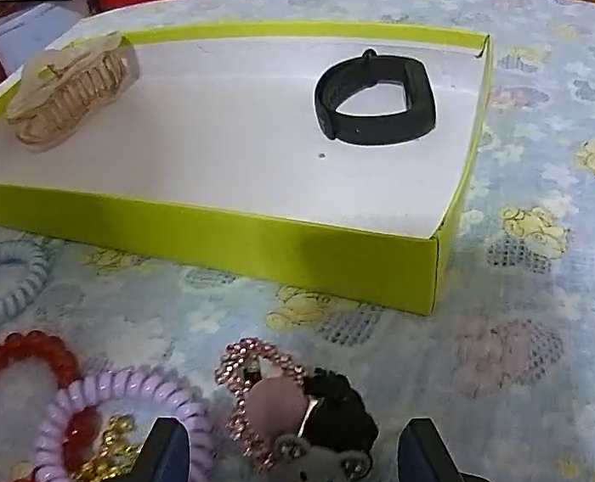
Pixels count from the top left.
Out of point (51,149) and point (240,428), which is closer in?
Options: point (240,428) | point (51,149)
Answer: point (240,428)
How far off is point (587,359) from point (225,216)?
Options: 18.1 centimetres | 12.0 centimetres
Answer: 12.0 centimetres
Point (587,359) — depth?
Options: 3.1 centimetres | 13.9 centimetres | 6.6 centimetres | 29.2 centimetres
Answer: 13.9 centimetres
Give me the depth of point (498,401).
Options: 35.8 centimetres | 22.0 centimetres | 8.3 centimetres | 13.5 centimetres
Answer: 13.5 centimetres
Which is the more faraway one, point (225,216) or point (231,165)?
Options: point (231,165) | point (225,216)
Answer: point (231,165)
Is it more than 66 centimetres from the camera to point (201,29)?
Options: No | Yes
Answer: No
Length of the straight line joining point (498,401) and point (51,149)?
Options: 116.8 centimetres | 71.4 centimetres | 43.7 centimetres | 26.7 centimetres
Answer: 26.7 centimetres
